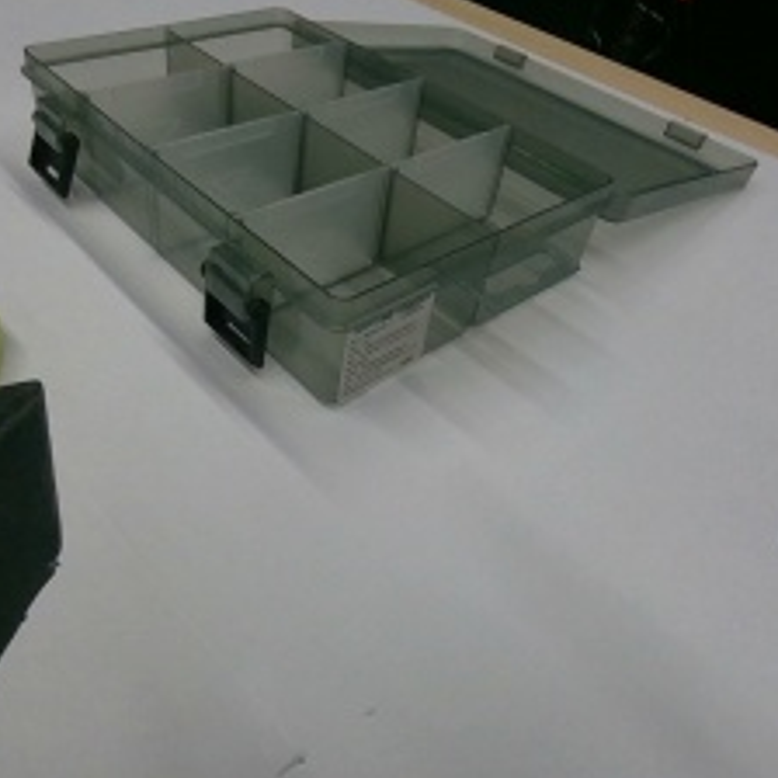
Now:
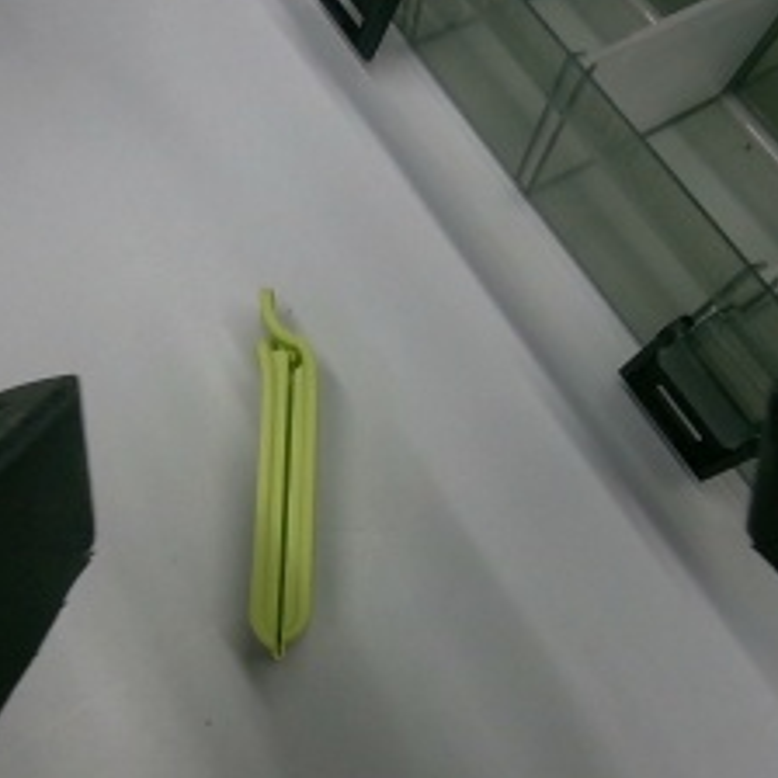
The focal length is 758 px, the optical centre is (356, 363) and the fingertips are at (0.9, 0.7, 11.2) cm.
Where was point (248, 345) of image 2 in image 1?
out of view
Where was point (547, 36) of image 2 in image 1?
[133, 143]
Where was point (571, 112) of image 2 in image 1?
[157, 183]
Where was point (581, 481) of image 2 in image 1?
[179, 380]
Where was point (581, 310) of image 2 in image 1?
[187, 300]
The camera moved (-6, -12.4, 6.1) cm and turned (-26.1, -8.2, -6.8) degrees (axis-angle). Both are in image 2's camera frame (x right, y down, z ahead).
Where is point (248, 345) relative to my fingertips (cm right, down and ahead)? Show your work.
Match in image 1: out of view, so can't triangulate
Depth ≈ 15.5 cm
Right of the camera = (x − centre x) × depth ÷ focal length = (248 − 356) × 15.5 ÷ 758 = -2.2 cm
Down from the camera = (y − centre y) × depth ÷ focal length = (345 − 363) × 15.5 ÷ 758 = -0.4 cm
Offset = (right, down, depth) − fingertips = (-2.2, -0.4, 15.5) − (0.9, 0.7, 11.2) = (-3.1, -1.1, 4.3) cm
Would the fingertips close on that exact spot? no
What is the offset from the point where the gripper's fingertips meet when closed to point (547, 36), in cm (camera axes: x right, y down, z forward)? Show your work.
Match in image 1: (133, 143)
Lens distortion: small
With the camera's turn undone = (133, 143) rotated by (26.1, 8.2, 6.8) degrees = (259, -337)
Shift in y = -337 − 36 = -373 px
Pixels from centre = -337 − 363 = -700 px
Depth = (focal length × move down − pixels from centre × move ahead) ÷ shift = (758 × (-12.4) − (-700) × 6.1) ÷ (-373) = (-9399.2 − (-4270)) ÷ (-373) = -5129.2 ÷ (-373) = 13.8 cm
Right of the camera = (x − centre x) × depth ÷ focal length = (547 − 356) × 13.8 ÷ 758 = 3.5 cm
Down from the camera = (y − centre y) × depth ÷ focal length = (36 − 363) × 13.8 ÷ 758 = -6.0 cm
Offset = (right, down, depth) − fingertips = (3.5, -6.0, 13.8) − (0.9, 0.7, 11.2) = (2.6, -6.7, 2.6) cm
Would the fingertips close on that exact spot? no
